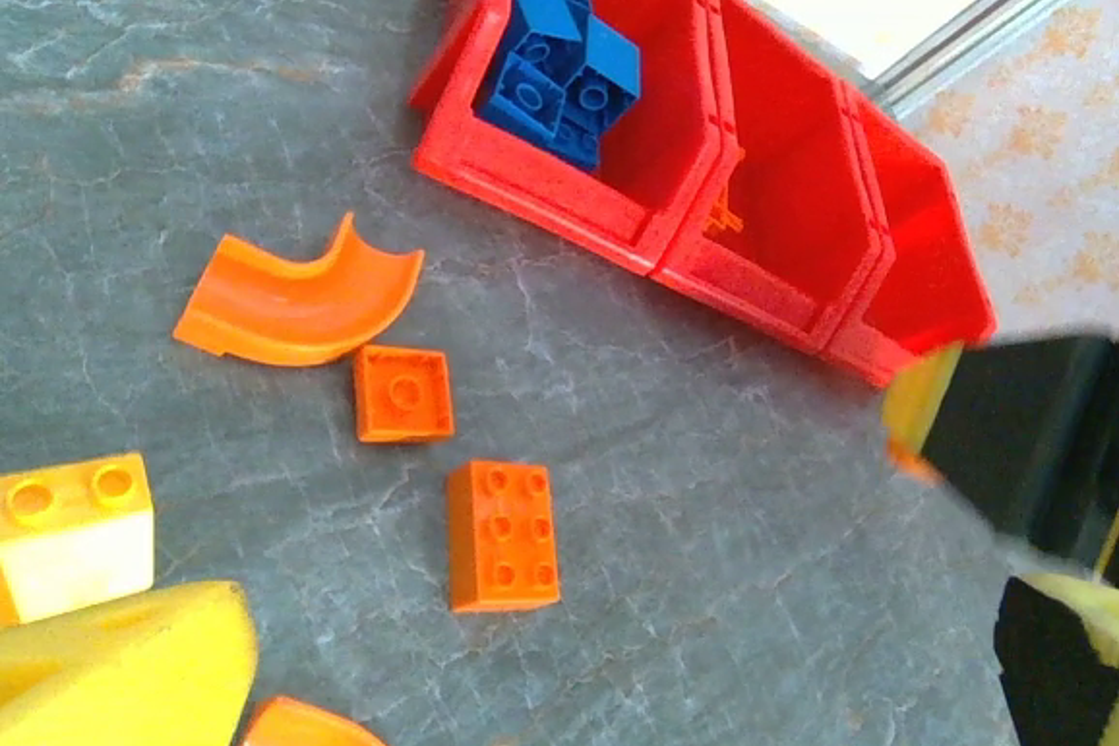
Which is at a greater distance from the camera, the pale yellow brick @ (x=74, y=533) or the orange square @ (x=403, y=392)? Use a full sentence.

Of the pale yellow brick @ (x=74, y=533) and the orange square @ (x=403, y=392), the camera is farther from the orange square.

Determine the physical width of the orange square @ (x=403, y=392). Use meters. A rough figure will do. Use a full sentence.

A grasp on the orange square @ (x=403, y=392) requires a jaw opening of about 0.03 meters.

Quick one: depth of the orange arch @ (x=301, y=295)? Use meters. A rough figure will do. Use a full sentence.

From the lens, the orange arch @ (x=301, y=295) is about 0.25 meters away.

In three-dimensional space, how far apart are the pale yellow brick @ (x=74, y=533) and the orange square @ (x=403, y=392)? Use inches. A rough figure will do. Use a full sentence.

The distance from the pale yellow brick @ (x=74, y=533) to the orange square @ (x=403, y=392) is 4 inches.

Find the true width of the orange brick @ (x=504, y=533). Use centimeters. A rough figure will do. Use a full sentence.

From the image, the width of the orange brick @ (x=504, y=533) is estimated at 4 centimeters.

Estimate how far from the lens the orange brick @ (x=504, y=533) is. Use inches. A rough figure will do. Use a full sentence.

The orange brick @ (x=504, y=533) appears at a camera distance of 10 inches.

